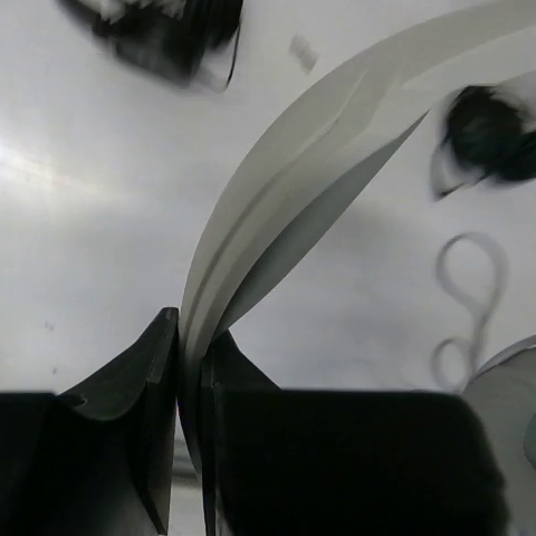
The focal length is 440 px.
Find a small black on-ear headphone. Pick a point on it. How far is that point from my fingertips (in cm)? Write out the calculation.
Where the fingertips would meet: at (192, 321), depth ≈ 14.9 cm
Small black on-ear headphone: at (489, 139), depth ≈ 41.5 cm
Forward = object depth − fingertip depth = 41.5 − 14.9 = 26.6 cm
Right of the fingertips ≈ 27.4 cm
Down from the fingertips ≈ -14.4 cm
Distance = √(forward² + right² + down²) = √(26.6² + 27.4² + (-14.4)²) = 40.8 cm
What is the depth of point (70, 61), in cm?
36.3
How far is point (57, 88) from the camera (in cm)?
36.3
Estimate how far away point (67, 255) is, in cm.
38.2
